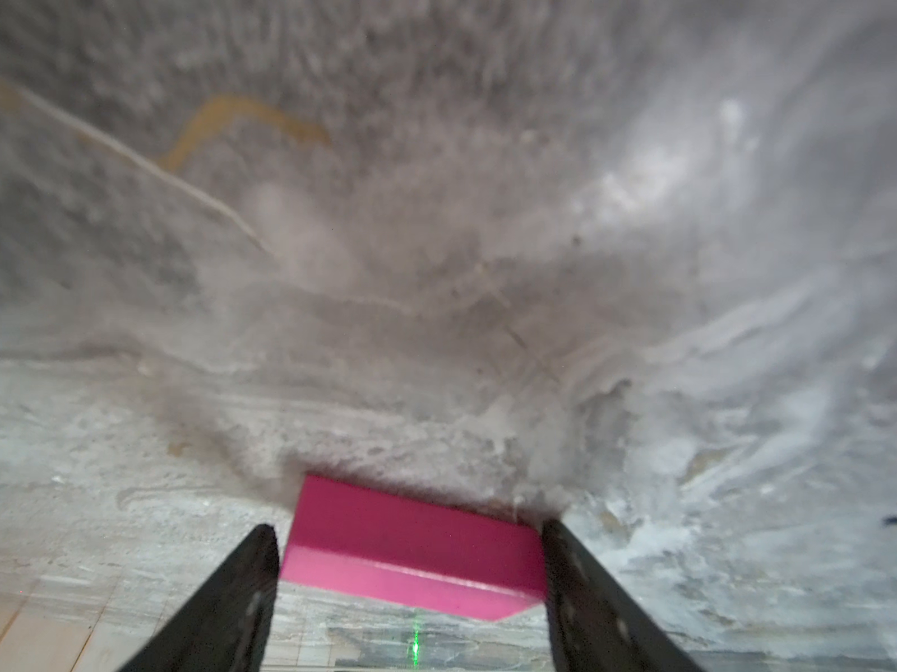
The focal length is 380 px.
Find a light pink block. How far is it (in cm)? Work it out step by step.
Location: (371, 544)
Endpoints: (292, 526), (546, 587)
Apparent span = √((546 - 292)² + (587 - 526)²) = 261 px
Physical span ≈ 5.9 cm
Distance = focal length × physical span / apparent span = 380 × 5.9 / 261 = 8.6 cm
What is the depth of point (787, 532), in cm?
8.4
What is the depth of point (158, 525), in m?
0.121
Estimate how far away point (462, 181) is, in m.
0.039
